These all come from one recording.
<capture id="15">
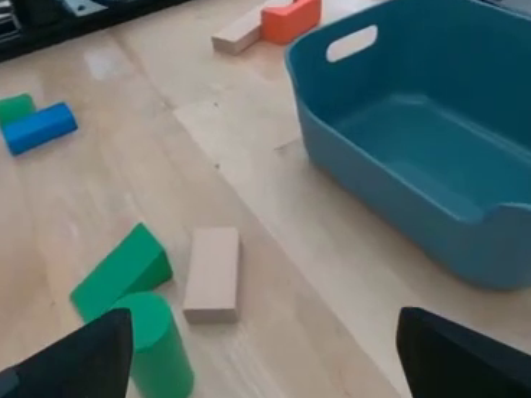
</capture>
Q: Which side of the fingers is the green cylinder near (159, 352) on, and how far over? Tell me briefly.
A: Roughly 36 mm to the left.
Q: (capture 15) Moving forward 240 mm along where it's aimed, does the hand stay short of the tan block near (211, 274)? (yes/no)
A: no
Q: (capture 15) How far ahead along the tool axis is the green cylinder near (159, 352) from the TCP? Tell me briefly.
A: Around 74 mm forward.
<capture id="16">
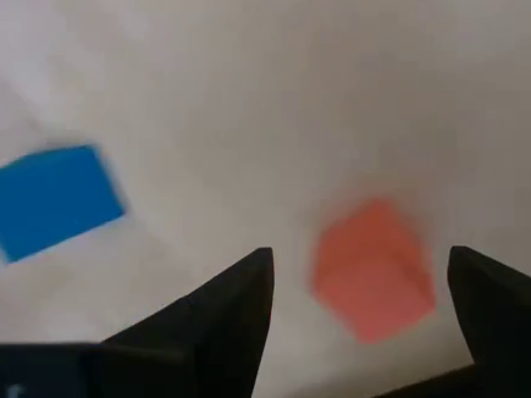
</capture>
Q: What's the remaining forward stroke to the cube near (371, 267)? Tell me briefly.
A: 7 mm from the fingertips.
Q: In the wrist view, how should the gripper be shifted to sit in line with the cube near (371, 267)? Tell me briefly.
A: Roughly 5 mm to the right and 6 mm down.
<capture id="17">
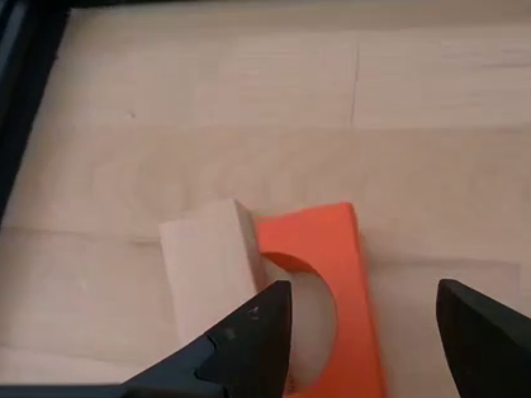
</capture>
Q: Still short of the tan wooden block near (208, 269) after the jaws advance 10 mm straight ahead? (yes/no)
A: yes
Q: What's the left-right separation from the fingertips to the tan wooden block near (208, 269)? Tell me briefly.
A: Something like 47 mm to the left.
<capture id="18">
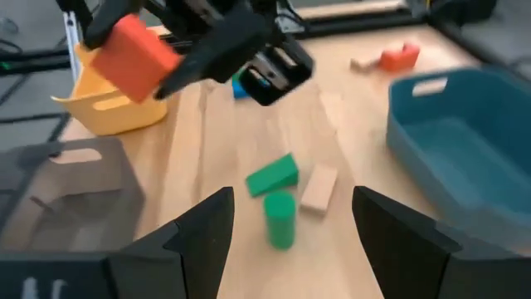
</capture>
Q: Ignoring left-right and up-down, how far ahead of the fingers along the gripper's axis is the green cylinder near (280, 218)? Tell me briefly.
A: Looks like 97 mm.
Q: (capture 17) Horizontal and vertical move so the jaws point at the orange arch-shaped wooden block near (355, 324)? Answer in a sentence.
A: Correction is 2 mm to the left and 2 mm down.
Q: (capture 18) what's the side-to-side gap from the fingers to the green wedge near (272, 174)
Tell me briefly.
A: Something like 4 mm to the left.
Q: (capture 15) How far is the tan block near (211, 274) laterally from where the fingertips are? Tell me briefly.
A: For the tan block near (211, 274): 15 mm to the left.
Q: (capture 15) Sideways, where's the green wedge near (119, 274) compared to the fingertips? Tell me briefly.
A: Roughly 69 mm to the left.
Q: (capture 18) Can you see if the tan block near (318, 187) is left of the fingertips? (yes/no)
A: no
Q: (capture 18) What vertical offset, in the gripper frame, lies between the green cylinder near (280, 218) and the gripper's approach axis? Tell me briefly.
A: Roughly 79 mm down.
